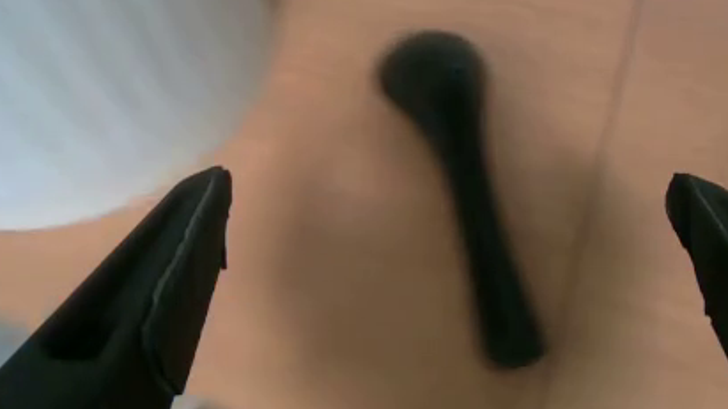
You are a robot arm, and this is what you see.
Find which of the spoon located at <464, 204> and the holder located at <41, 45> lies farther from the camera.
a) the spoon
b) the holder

a)

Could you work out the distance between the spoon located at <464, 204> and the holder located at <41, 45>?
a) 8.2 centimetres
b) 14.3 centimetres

b)

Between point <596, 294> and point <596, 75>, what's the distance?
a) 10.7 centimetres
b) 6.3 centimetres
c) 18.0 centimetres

a)

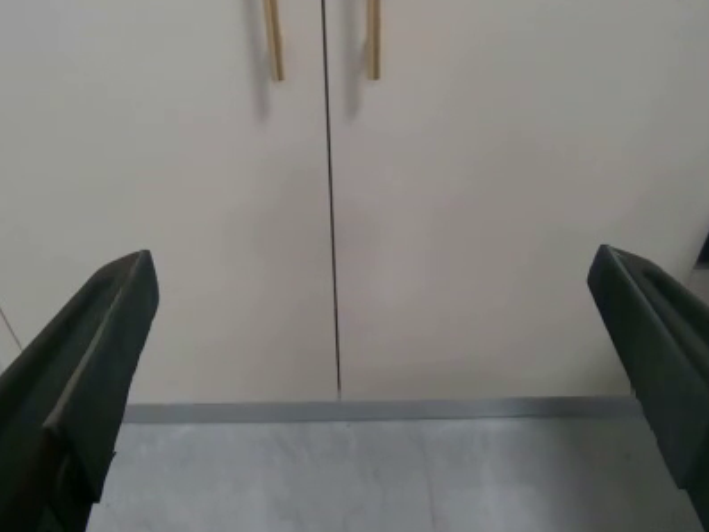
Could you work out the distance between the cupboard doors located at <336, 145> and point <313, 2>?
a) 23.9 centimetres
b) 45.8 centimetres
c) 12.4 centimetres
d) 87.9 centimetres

c)

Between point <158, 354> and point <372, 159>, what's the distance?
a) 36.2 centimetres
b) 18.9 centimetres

a)

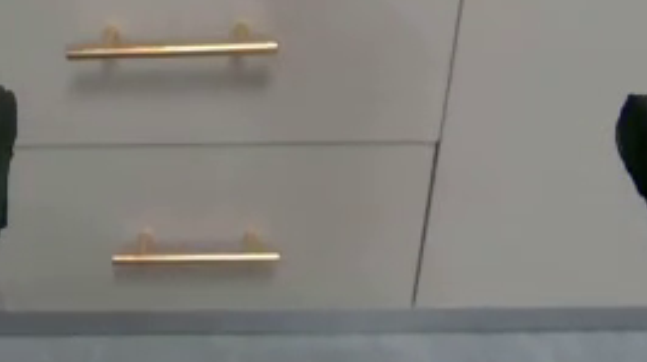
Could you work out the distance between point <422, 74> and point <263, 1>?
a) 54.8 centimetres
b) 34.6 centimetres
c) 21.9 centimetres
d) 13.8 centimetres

d)

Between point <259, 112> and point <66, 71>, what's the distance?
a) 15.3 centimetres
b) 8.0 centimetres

a)

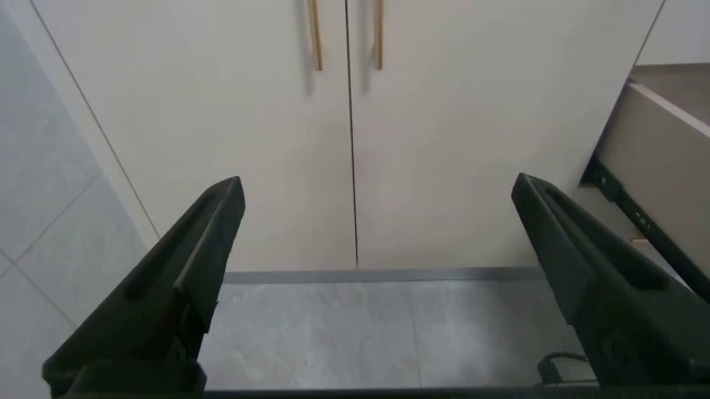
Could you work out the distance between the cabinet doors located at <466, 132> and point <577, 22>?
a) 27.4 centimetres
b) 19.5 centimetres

b)

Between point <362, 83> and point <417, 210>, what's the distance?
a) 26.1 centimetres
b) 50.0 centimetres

a)

